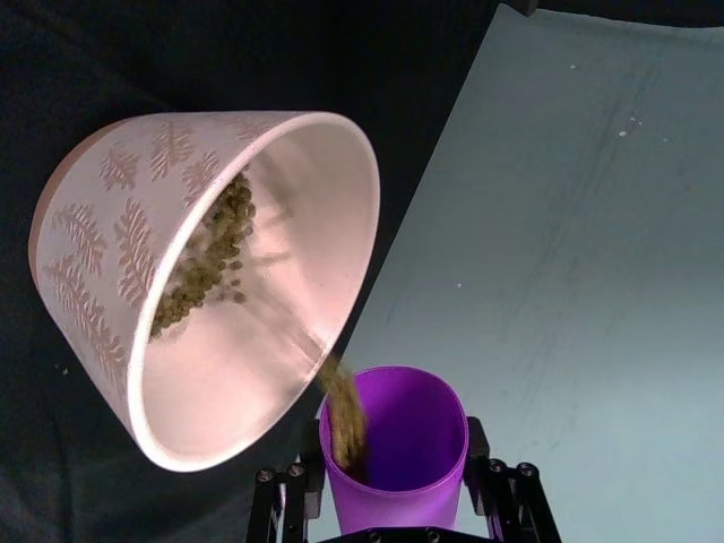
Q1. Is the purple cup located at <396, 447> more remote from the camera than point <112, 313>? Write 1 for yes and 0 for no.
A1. 1

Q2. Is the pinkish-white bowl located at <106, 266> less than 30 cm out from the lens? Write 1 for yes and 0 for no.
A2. 1

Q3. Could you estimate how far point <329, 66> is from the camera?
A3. From where the picture was taken, point <329, 66> is about 26.3 cm away.

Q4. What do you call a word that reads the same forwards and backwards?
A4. A palindrome

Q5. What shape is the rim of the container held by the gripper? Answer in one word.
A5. Round

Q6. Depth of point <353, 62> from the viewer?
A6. From the lens, point <353, 62> is about 28.4 cm away.

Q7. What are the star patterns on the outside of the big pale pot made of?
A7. They're leaf patterns, not stars.

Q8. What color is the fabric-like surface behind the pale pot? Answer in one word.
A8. Black

